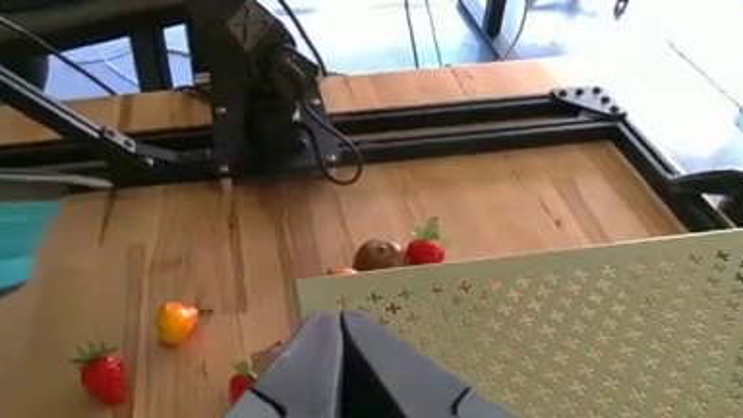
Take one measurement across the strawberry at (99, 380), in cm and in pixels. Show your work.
Physical size ≈ 3.7 cm
Opposite edges: (99, 347), (99, 399)
Size in the image = 399 - 347 = 52 px
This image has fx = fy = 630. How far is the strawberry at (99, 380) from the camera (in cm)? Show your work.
Depth = focal length × physical size / size in the image = 630 × 3.7 / 52 = 44.8 cm
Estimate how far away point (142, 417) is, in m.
0.446
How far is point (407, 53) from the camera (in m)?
2.526
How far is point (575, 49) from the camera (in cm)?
255.6
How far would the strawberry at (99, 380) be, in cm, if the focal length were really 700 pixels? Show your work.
Depth = focal length × physical size / size in the image = 700 × 3.7 / 52 = 49.8 cm
